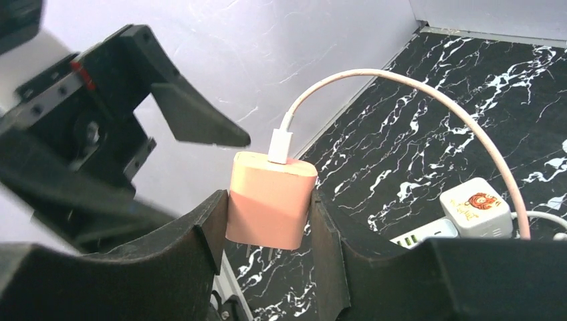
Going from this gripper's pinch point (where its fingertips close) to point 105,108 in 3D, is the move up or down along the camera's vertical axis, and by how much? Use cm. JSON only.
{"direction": "up", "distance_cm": 5.6}

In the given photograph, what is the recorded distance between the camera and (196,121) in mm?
240

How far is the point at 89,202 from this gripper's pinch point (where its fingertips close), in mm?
99

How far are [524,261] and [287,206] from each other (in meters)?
0.114

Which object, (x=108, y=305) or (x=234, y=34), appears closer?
(x=108, y=305)

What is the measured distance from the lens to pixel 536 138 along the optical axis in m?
0.424

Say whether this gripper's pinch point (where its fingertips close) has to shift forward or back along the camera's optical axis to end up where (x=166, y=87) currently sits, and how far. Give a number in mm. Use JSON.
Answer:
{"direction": "forward", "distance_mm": 72}

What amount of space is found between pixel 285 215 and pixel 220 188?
1.944ft

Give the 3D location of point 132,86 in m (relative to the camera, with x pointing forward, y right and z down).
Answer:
(0.219, -0.115, -0.058)

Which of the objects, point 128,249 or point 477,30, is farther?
point 477,30

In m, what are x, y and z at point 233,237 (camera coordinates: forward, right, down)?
(0.148, -0.026, 0.038)

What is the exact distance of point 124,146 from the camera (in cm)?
22.5

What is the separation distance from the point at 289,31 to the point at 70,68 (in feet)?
1.646

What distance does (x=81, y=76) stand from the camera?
184 mm

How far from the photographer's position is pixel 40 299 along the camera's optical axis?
0.120 feet

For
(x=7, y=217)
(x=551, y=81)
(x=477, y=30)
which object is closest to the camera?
(x=551, y=81)

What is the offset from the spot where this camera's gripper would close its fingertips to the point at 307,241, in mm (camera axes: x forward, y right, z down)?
(402, 52, 131)

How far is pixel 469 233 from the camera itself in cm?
33.5

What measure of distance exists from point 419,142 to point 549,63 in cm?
23.5

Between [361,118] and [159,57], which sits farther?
[361,118]

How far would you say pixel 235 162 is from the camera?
0.140 m

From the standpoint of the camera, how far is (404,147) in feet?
1.785

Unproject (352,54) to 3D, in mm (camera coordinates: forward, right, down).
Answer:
(705, 168, -266)

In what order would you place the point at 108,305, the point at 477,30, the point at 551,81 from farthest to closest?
the point at 477,30 → the point at 551,81 → the point at 108,305

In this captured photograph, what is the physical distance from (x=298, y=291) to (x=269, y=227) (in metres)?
0.408

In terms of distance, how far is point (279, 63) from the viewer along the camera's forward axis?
0.632 metres

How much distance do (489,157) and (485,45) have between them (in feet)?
0.880
